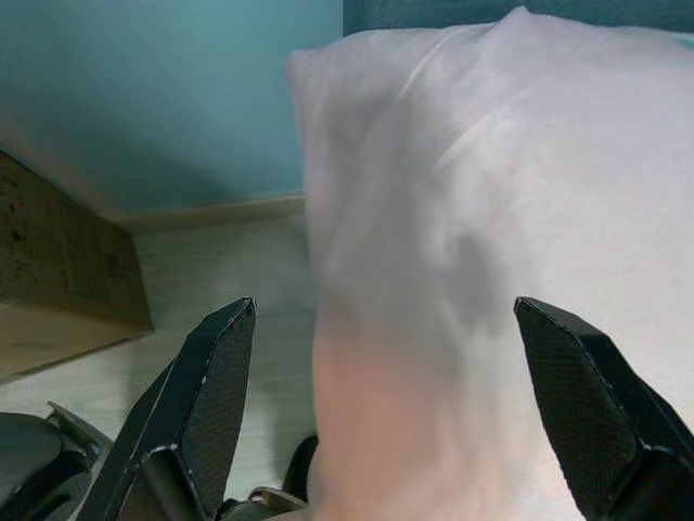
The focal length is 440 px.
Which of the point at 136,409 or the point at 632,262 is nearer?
the point at 136,409

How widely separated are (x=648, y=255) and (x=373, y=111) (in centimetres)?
16.6

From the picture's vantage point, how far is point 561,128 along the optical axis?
18.5 cm

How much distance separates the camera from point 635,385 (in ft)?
0.25

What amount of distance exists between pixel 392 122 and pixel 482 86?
0.05 meters

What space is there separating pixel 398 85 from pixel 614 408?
221 mm

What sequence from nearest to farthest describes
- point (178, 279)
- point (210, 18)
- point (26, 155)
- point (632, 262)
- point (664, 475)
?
point (664, 475)
point (632, 262)
point (210, 18)
point (26, 155)
point (178, 279)

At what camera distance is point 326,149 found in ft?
0.87

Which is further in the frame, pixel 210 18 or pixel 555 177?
pixel 210 18

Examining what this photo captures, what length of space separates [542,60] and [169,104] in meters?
0.41

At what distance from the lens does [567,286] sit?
0.16m

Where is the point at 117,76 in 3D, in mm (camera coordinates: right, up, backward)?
(-232, 176, -440)

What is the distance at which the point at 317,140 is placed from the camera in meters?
0.28

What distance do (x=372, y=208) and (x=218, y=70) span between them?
0.30m

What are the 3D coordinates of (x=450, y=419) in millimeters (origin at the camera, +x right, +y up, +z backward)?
(39, -65, -170)

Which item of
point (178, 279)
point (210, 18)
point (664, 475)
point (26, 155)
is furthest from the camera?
point (178, 279)

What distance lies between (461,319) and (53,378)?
72.8 centimetres

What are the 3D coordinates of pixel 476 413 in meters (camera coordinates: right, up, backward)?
(0.049, -0.062, -0.169)

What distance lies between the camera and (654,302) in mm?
146

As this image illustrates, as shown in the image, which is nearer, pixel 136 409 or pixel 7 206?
pixel 136 409

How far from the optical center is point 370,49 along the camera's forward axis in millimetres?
270

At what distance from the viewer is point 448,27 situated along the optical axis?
0.25m

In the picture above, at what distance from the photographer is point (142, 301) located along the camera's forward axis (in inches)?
28.41
